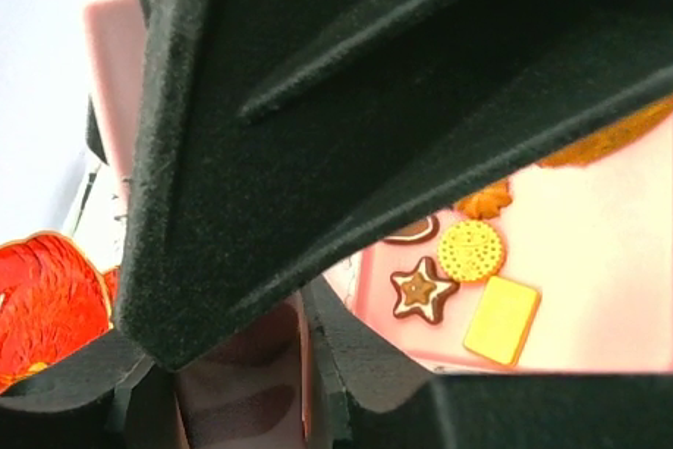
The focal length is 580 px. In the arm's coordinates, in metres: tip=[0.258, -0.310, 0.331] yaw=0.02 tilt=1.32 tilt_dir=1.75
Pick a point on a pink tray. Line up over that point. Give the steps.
Pink tray: at (597, 235)
Going straight down, the gripper lands at: (511, 381)
Error right in the picture ≈ 0.071 m
Error up in the picture ≈ 0.091 m
Picture right, in the arm's axes = (cos(yaw), sin(yaw)) = (cos(0.02), sin(0.02)) = (1.000, 0.020)
Picture up, in the arm's axes = (-sin(yaw), cos(yaw)) = (-0.020, 1.000)
Move = error right · picture right + error up · picture up = 0.071 · (1.000, 0.020) + 0.091 · (-0.020, 1.000) = (0.069, 0.092) m
Goal = tip + move = (0.258, -0.310) + (0.069, 0.092) = (0.327, -0.218) m
Distance to move = √(0.069² + 0.092²) = 0.115 m
Lined up already (within 0.02 m)? 0.115 ≥ 0.02, so no
